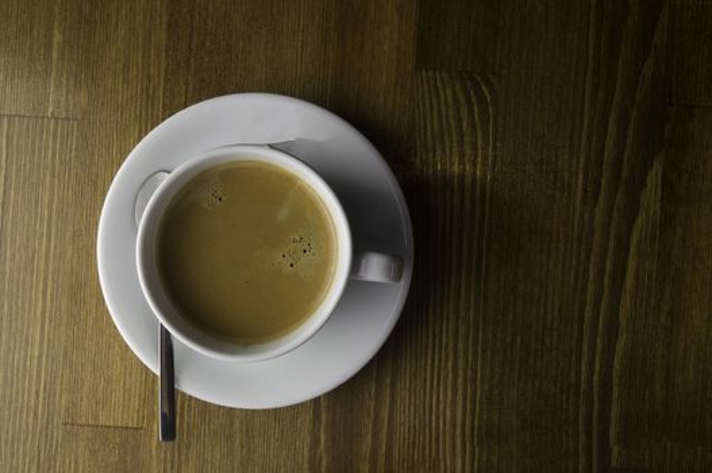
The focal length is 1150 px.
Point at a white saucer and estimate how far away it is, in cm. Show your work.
Pixel: (362, 212)
Edges: (238, 96), (292, 402)
Span in the image = sqrt((292 - 238)^2 + (402 - 96)^2) = 311 px
Real span ≈ 14.8 cm
Depth = focal length * real span / span in the image = 1150 * 14.8 / 311 = 54.7 cm
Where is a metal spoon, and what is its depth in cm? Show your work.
Pixel: (164, 335)
Edges: (147, 179), (169, 441)
Span in the image = sqrt((169 - 147)^2 + (441 - 179)^2) = 263 px
Real span ≈ 12.6 cm
Depth = focal length * real span / span in the image = 1150 * 12.6 / 263 = 55.1 cm
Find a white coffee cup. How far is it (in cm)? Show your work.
Pixel: (334, 293)
Edges: (137, 247), (401, 264)
Span in the image = sqrt((401 - 137)^2 + (264 - 247)^2) = 265 px
Real span ≈ 11.8 cm
Depth = focal length * real span / span in the image = 1150 * 11.8 / 265 = 51.2 cm
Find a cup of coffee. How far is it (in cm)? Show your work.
Pixel: (247, 253)
Edges: (137, 245), (401, 264)
Span in the image = sqrt((401 - 137)^2 + (264 - 245)^2) = 265 px
Real span ≈ 12.3 cm
Depth = focal length * real span / span in the image = 1150 * 12.3 / 265 = 53.4 cm
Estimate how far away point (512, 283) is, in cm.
59.0
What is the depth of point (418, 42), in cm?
59.2
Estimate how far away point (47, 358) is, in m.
0.59
